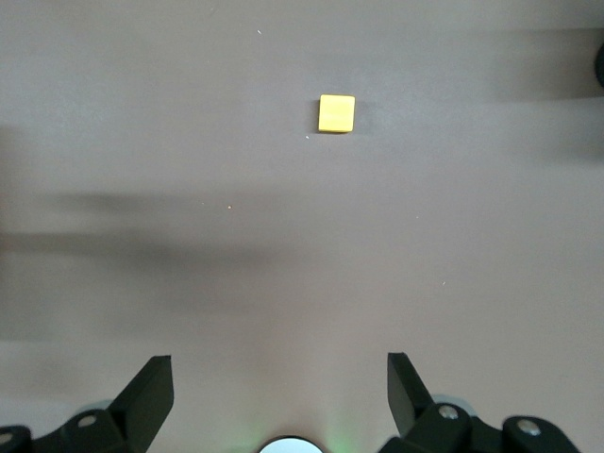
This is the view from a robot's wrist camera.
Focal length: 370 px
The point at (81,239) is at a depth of 629 millimeters.
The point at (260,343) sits 662 millimeters from the camera.
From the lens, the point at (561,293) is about 627 millimeters away.
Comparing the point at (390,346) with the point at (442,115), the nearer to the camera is the point at (442,115).
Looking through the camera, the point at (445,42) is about 547 millimeters away.
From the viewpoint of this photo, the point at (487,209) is 599 millimeters away.
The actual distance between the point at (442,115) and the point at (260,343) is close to 495 millimeters.
